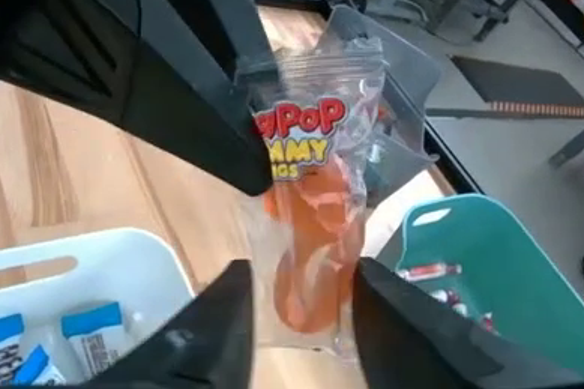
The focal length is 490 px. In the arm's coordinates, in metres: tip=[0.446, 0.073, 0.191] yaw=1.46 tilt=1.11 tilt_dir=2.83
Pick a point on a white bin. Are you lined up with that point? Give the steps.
White bin: at (15, 289)
Where the gripper would land if it went straight down: (314, 283)
Gap right in the picture: about -0.081 m
Gap up in the picture: about 0.060 m
Picture right, in the arm's axes = (cos(yaw), sin(yaw)) = (cos(1.46), sin(1.46)) = (0.111, 0.994)
Picture up, in the arm's axes = (-sin(yaw), cos(yaw)) = (-0.994, 0.111)
Move = gap right * picture right + gap up * picture up = -0.081 * (0.111, 0.994) + 0.060 * (-0.994, 0.111) = (-0.069, -0.074) m
New position = tip + move = (0.446, 0.073) + (-0.069, -0.074) = (0.377, -0.001) m
Distance to move = sqrt((-0.069)^2 + (-0.074)^2) = 0.101 m
Lined up (within 0.02 m)? 0.101 >= 0.02, so no
